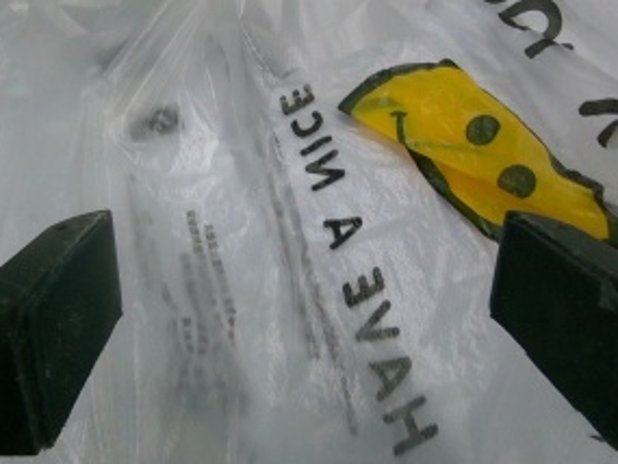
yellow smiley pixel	x=482, y=146
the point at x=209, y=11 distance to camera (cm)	19.1
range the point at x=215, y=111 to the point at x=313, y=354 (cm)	10.5
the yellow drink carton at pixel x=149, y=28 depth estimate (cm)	Not in this picture
